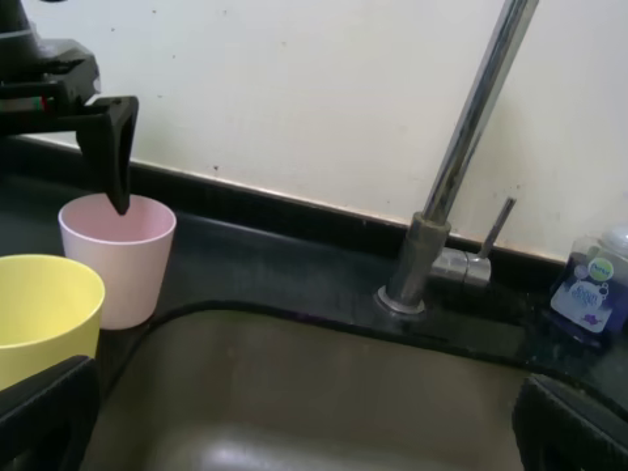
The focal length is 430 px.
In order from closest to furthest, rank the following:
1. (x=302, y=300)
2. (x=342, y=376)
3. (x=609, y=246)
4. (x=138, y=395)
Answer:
(x=138, y=395) < (x=342, y=376) < (x=302, y=300) < (x=609, y=246)

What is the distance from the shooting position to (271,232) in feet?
1.621

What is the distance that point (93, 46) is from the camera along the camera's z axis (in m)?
0.448

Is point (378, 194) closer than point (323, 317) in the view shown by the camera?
No

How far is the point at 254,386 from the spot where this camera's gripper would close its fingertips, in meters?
0.235

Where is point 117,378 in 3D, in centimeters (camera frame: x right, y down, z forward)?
(-12.4, 9.1, 26.6)

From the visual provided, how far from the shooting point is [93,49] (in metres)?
0.449

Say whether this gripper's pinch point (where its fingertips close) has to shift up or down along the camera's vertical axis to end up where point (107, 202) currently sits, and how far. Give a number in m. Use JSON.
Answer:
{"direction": "up", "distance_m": 0.056}

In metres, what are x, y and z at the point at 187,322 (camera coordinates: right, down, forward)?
(-0.098, 0.068, 0.330)

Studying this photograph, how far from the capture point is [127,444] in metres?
0.247

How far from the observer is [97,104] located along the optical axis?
253 millimetres

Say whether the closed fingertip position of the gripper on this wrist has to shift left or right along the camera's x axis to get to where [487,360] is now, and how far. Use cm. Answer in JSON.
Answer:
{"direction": "right", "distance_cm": 15.1}

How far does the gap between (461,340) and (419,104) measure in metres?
0.251

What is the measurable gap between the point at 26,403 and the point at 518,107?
0.512 metres

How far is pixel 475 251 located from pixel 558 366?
0.516 feet

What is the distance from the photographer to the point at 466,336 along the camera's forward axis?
0.409 metres

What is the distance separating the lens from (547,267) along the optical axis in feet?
1.717

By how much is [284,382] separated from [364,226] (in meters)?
0.233

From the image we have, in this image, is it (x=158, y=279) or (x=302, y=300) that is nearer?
(x=158, y=279)

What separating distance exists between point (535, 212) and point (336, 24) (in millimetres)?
321

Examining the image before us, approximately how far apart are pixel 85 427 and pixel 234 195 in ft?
1.343

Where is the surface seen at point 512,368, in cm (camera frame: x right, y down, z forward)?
(17.7, 11.9, 38.1)

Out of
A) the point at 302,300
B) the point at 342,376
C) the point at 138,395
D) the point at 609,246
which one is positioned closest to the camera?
the point at 138,395

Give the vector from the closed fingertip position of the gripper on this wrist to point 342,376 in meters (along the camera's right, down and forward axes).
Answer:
(0.022, 0.080, 0.236)

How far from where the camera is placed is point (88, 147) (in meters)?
0.254

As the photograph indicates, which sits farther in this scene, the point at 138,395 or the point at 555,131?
the point at 555,131

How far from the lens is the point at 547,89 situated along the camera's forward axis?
46.1 centimetres
